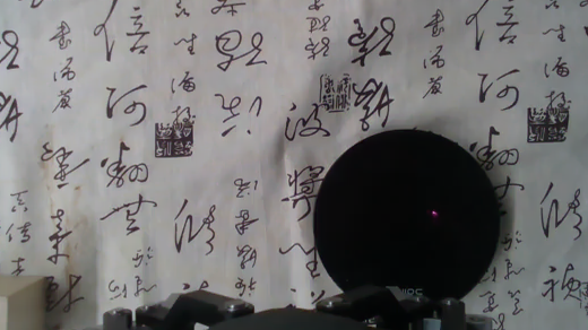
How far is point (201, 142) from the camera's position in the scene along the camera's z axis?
40.9 centimetres

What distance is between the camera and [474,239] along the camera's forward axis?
15.90 inches

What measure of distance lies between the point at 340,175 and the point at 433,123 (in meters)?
0.088

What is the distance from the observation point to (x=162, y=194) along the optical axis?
412 mm

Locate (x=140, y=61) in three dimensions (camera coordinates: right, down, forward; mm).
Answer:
(-123, -83, 408)

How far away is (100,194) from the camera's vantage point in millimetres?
411

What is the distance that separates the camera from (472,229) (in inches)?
15.89

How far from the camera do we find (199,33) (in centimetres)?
40.7

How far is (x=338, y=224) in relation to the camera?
1.308 feet

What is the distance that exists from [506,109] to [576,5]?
3.99 inches

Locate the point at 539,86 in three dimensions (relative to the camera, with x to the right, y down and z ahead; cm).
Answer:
(19.5, -6.2, 40.5)

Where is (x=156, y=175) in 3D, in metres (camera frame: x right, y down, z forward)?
(-0.110, 0.009, 0.411)

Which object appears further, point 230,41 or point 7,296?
point 230,41

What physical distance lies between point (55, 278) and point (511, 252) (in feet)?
1.207

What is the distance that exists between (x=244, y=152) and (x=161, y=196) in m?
0.076

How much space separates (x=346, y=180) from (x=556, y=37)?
204 mm

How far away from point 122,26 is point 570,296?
42.2 cm

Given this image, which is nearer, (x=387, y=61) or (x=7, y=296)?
(x=7, y=296)

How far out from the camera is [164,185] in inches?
16.18

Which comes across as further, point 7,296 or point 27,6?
point 27,6

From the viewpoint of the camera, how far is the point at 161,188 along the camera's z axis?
41.1 centimetres
